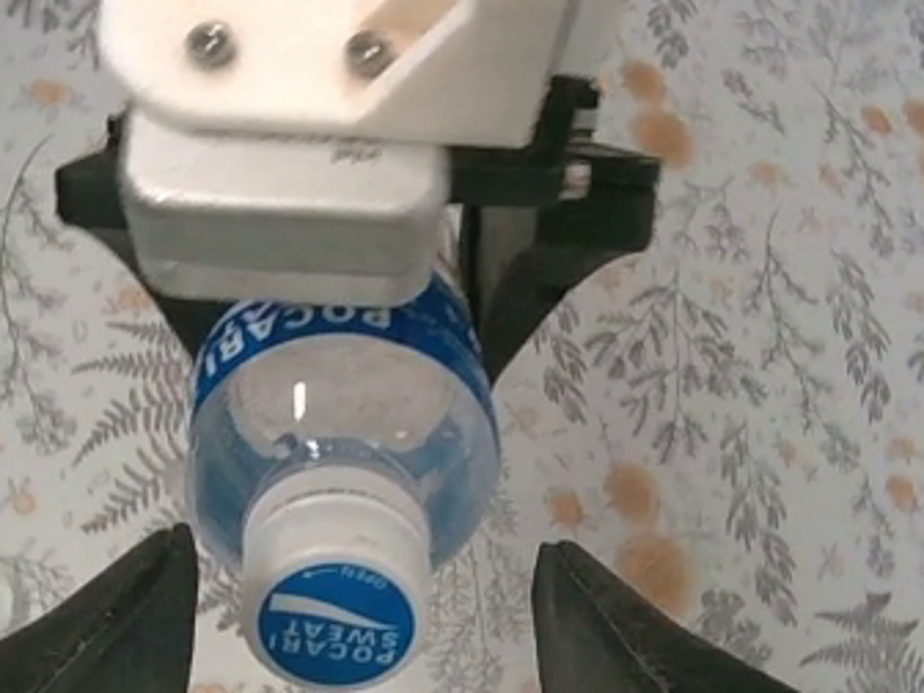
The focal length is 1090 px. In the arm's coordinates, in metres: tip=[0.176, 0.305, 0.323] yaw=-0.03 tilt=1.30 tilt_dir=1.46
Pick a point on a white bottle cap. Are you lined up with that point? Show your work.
White bottle cap: pixel (336, 545)
Spot straight below the gripper: (331, 597)
Offset right in the image ~ 0.001 m
Offset up in the image ~ 0.008 m
Image right, in the arm's axes = (cos(yaw), sin(yaw)) = (cos(-0.03), sin(-0.03)) = (1.000, -0.030)
Image up, in the arm's axes = (-sin(yaw), cos(yaw)) = (0.030, 1.000)
Move = offset right * image right + offset up * image up = 0.001 * (1.000, -0.030) + 0.008 * (0.030, 1.000) = (0.001, 0.008) m
Target = tip + move = (0.176, 0.305) + (0.001, 0.008) = (0.177, 0.313) m
Length of the move = sqrt(0.001**2 + 0.008**2) = 0.008 m
Lined up (within 0.02 m)? 0.008 < 0.02, so yes
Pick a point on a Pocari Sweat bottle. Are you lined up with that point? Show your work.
Pocari Sweat bottle: pixel (345, 463)
Spot straight below the gripper: (331, 597)
Offset right in the image ~ 0.003 m
Offset up in the image ~ 0.024 m
Image right, in the arm's axes = (cos(yaw), sin(yaw)) = (cos(-0.03), sin(-0.03)) = (1.000, -0.030)
Image up, in the arm's axes = (-sin(yaw), cos(yaw)) = (0.030, 1.000)
Move = offset right * image right + offset up * image up = 0.003 * (1.000, -0.030) + 0.024 * (0.030, 1.000) = (0.004, 0.024) m
Target = tip + move = (0.176, 0.305) + (0.004, 0.024) = (0.180, 0.329) m
Length of the move = sqrt(0.004**2 + 0.024**2) = 0.024 m
Lined up (within 0.02 m)? 0.024 >= 0.02, so no
